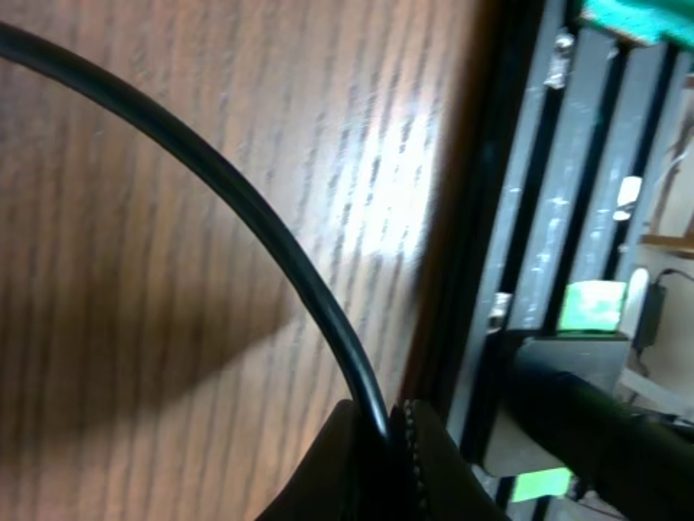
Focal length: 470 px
Depth of point [383, 97] from the viewer?
Answer:
125 millimetres
point [54, 113] further than 50 millimetres from cam
Answer:
yes
How far is point [600, 465] from me, looking through this camera?
Answer:
113 millimetres
Please compute the straight-line distance between point [600, 465] and point [313, 371].
Answer:
80 millimetres
Q: distance between point [133, 481] and point [54, 113]?
Answer:
92 millimetres
the depth at point [375, 355]?
Answer:
144 millimetres
From the viewpoint of this shot, is point [133, 481] under 60 millimetres away?
Answer:
no
Please give distance of point [375, 355] from point [383, 97].
Answer:
75 millimetres
